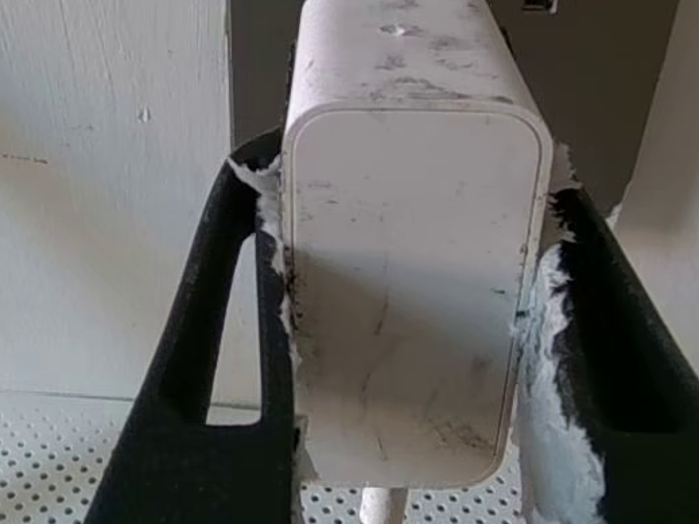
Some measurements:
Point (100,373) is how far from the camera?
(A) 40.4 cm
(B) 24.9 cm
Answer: (B) 24.9 cm
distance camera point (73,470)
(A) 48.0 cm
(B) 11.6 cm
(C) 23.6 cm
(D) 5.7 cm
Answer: (C) 23.6 cm
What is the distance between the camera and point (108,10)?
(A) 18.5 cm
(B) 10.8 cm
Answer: (A) 18.5 cm
